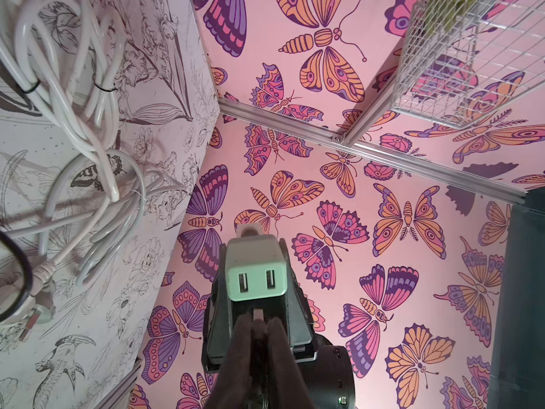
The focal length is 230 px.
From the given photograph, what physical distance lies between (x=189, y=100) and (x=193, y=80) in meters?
0.04

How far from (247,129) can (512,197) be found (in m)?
0.82

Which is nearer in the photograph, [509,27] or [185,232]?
[509,27]

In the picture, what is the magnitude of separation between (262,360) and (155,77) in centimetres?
39.5

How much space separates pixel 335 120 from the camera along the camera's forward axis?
0.65 m

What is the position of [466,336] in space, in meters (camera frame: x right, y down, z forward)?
(0.537, 0.343, 0.676)

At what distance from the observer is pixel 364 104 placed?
55.9cm

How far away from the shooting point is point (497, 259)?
71.1 cm

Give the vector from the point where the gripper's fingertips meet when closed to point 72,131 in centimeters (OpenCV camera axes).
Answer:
(-18.2, -11.3, 10.7)

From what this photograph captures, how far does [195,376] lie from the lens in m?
0.62

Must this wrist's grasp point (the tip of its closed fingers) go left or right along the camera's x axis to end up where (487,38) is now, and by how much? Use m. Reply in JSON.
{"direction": "right", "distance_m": 0.321}

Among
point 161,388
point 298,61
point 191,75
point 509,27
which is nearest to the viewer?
point 509,27

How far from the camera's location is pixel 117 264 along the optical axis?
1.247 ft

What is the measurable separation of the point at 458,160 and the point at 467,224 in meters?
0.20

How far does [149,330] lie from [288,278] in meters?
0.64

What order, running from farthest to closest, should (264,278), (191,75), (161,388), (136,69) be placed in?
(161,388) > (191,75) > (136,69) > (264,278)

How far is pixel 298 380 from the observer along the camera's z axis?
0.06 m

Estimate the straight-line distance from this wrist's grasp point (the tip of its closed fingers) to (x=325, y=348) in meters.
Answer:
0.21

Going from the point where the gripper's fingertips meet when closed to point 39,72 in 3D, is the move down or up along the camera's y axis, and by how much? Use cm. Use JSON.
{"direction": "up", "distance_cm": 15.2}

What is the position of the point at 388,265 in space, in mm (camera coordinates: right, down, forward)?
(335, 166, 689)

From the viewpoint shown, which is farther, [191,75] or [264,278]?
[191,75]

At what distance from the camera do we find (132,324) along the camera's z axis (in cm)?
50.0

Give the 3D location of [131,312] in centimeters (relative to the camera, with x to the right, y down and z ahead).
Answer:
(-30.2, 21.5, 47.8)

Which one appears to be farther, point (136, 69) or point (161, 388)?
point (161, 388)

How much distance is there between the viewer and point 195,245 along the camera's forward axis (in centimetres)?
66.5

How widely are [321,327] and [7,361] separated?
2.023 feet

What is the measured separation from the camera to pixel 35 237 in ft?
0.72
